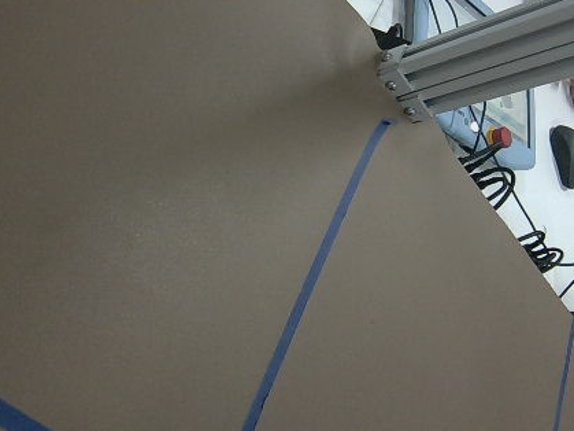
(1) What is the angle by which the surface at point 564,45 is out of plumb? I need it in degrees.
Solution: 1°
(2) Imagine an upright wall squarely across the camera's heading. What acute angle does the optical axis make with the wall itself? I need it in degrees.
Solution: 44°
